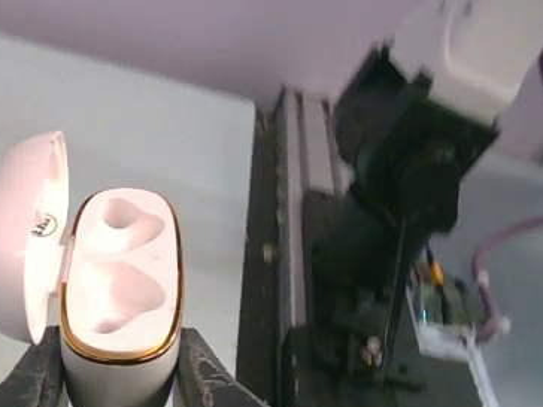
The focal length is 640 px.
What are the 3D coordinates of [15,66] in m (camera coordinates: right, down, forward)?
(-0.244, -0.133, 0.592)

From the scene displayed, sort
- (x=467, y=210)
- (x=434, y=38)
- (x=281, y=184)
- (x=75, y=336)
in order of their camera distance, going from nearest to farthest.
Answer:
1. (x=75, y=336)
2. (x=434, y=38)
3. (x=281, y=184)
4. (x=467, y=210)

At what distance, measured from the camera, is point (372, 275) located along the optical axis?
0.43 meters

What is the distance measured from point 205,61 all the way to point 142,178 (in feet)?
0.82

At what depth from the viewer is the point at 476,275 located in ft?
1.72

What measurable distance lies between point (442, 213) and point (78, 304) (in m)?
0.31

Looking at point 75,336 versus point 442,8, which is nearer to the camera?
point 75,336

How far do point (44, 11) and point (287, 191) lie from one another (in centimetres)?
34.2

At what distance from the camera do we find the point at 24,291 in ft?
0.35

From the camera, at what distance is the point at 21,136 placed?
49.5 cm

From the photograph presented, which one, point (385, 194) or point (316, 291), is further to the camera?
point (316, 291)

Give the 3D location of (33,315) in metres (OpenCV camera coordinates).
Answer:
(-0.043, 0.020, 0.110)

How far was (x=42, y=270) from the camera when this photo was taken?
11.5 cm

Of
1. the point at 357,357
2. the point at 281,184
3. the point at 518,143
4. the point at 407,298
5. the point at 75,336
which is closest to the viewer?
the point at 75,336

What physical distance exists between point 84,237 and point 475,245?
0.49 metres

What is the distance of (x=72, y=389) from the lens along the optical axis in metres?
0.12

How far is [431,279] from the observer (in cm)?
49.9

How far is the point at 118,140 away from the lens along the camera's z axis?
0.54 meters

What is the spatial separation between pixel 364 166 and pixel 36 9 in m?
0.46

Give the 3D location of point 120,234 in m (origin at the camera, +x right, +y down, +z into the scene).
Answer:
(-0.032, 0.006, 0.132)

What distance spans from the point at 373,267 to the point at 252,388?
4.60 inches

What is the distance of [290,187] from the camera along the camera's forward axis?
1.828 feet

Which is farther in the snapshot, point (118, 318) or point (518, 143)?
point (518, 143)
